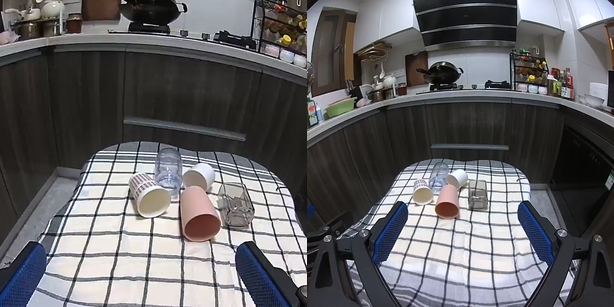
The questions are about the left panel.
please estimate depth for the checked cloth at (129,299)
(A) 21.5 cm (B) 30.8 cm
(B)
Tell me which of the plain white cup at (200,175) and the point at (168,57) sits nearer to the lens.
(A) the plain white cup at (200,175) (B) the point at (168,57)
(A)
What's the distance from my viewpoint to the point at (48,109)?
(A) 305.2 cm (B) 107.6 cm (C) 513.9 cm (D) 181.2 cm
(B)
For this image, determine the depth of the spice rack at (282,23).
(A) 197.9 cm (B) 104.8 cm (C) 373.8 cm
(B)
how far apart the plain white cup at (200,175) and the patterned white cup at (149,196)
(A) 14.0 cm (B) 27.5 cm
(A)
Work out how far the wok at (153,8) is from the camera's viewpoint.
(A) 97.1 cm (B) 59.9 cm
(A)
